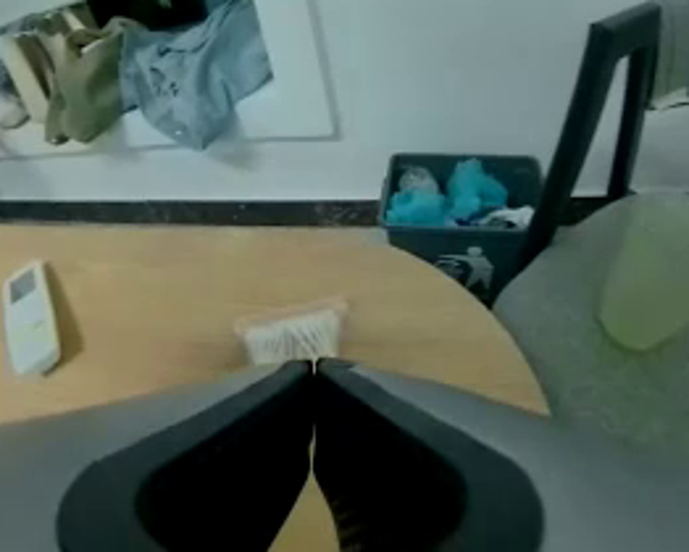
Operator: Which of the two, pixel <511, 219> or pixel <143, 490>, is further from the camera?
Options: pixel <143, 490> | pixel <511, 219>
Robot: pixel <511, 219>
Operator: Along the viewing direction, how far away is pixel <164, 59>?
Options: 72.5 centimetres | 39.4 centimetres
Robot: 72.5 centimetres
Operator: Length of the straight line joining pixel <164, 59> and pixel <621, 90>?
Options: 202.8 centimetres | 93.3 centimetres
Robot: 93.3 centimetres
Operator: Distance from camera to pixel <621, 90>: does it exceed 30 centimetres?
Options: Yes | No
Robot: Yes
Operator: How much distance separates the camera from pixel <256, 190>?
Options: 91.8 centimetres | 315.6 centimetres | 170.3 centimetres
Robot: 91.8 centimetres
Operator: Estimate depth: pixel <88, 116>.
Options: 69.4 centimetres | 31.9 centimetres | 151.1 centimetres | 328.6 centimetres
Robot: 69.4 centimetres
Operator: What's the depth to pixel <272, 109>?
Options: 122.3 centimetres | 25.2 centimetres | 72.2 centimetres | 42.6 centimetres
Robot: 72.2 centimetres
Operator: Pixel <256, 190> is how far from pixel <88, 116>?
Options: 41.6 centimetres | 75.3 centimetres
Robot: 41.6 centimetres
